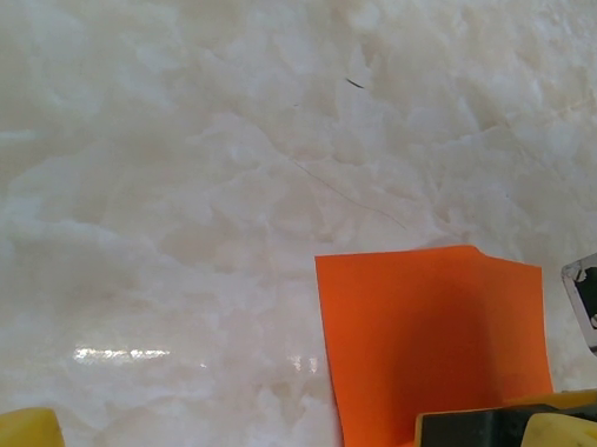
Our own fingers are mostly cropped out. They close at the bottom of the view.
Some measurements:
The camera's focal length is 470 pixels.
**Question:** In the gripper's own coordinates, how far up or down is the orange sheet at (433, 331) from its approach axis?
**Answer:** down: 2.9 in

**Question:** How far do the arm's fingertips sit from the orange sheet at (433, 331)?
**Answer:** 7.2 in

